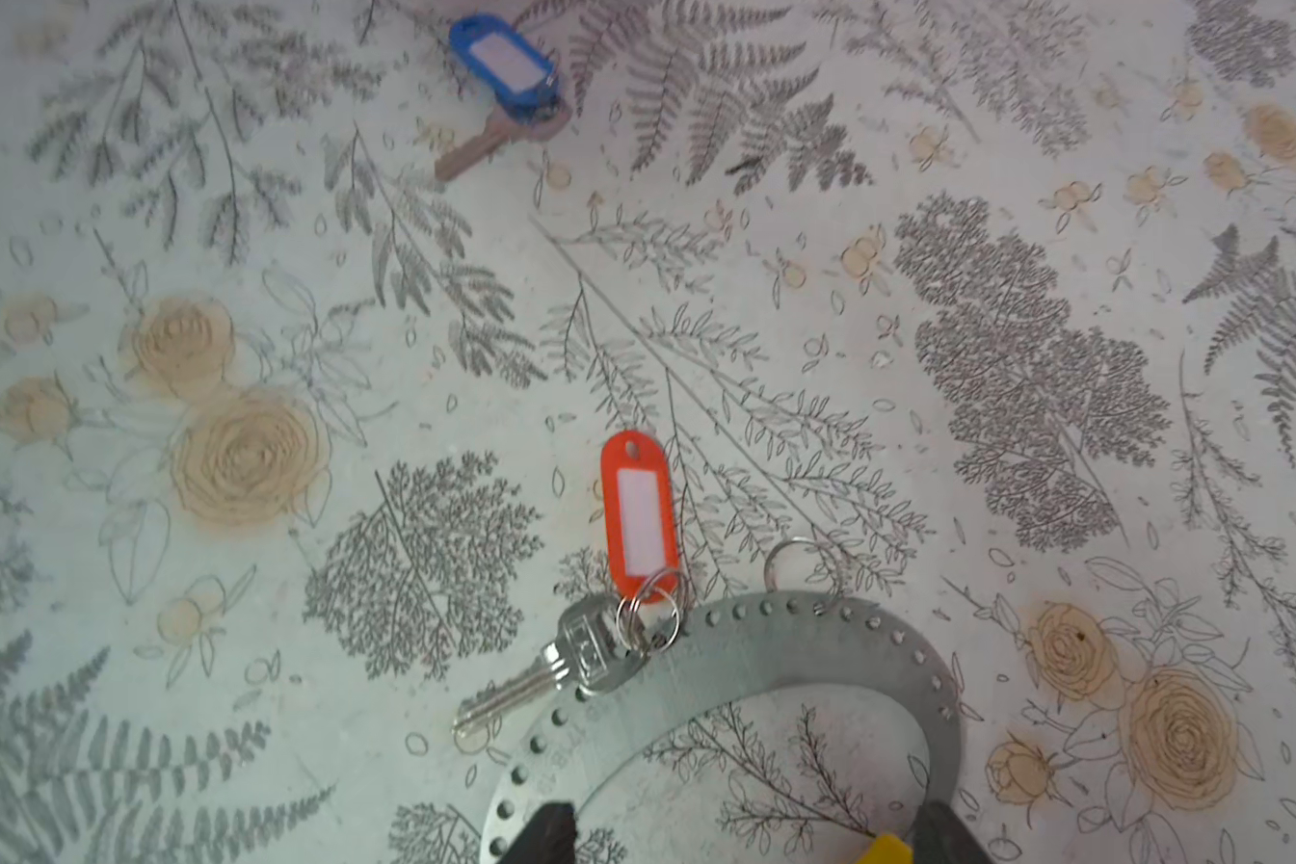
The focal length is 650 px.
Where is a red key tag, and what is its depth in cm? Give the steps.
Location: (633, 467)
Endpoints: (629, 430), (646, 579)
Span in pixels = √((646 - 629)² + (579 - 430)²) = 150 px
Physical span ≈ 4.3 cm
Distance = focal length · physical span / span in pixels = 650 · 4.3 / 150 = 18.6 cm
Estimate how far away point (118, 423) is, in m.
0.182
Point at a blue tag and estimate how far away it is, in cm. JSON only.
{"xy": [505, 62], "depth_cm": 23.1}
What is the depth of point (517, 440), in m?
0.198
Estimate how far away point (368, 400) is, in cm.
19.5
